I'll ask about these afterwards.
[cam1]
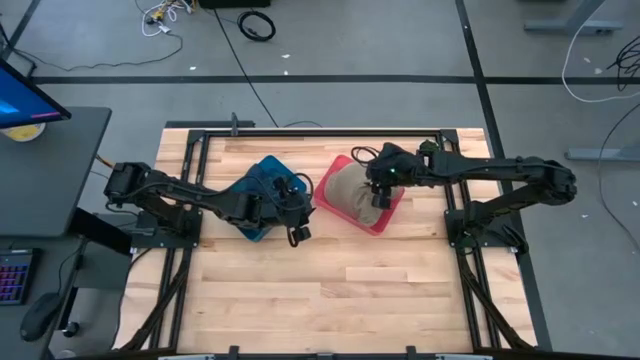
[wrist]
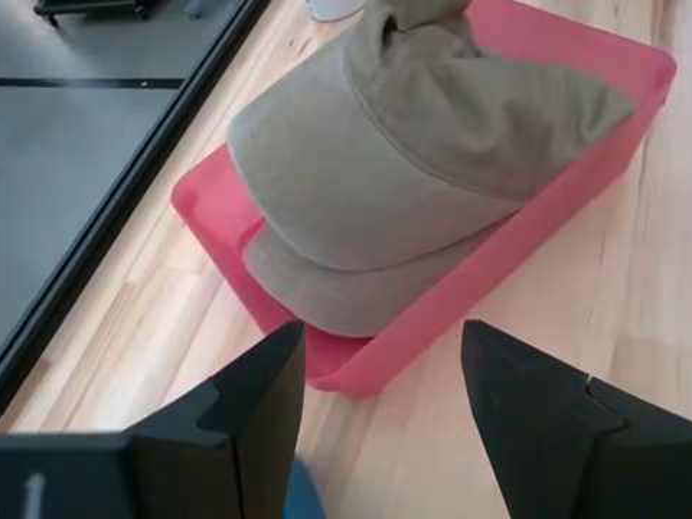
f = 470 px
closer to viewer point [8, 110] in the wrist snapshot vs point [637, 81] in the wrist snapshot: point [637, 81] in the wrist snapshot
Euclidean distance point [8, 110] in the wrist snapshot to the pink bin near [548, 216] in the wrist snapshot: 332.6 cm
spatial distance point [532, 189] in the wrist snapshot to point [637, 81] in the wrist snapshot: 8.7 cm
